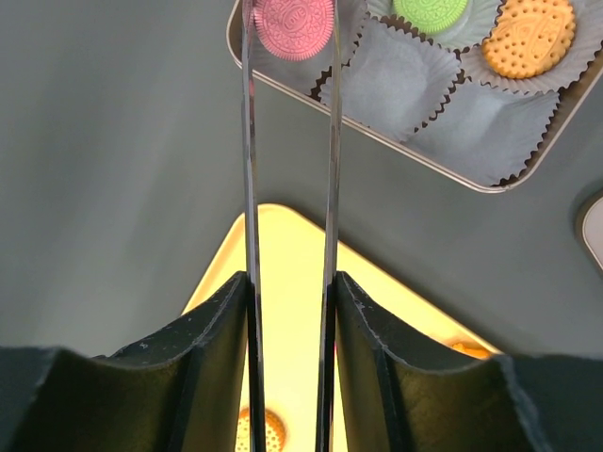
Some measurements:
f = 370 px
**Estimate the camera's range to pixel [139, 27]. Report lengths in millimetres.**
around 280 mm

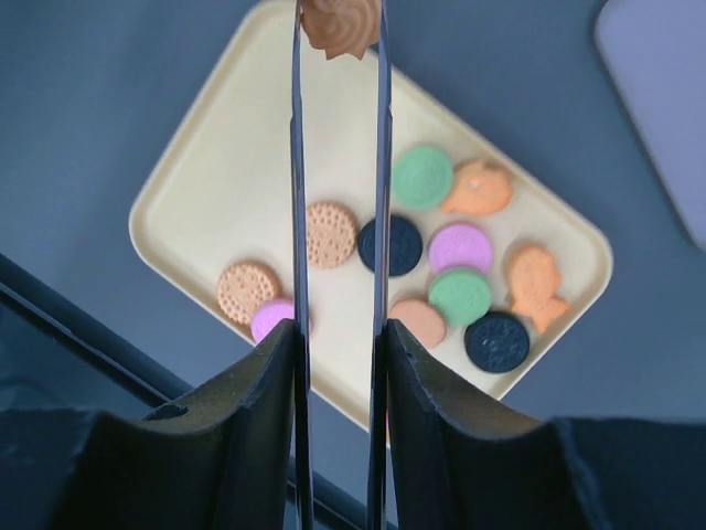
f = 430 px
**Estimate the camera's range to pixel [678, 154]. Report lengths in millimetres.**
around 283 mm

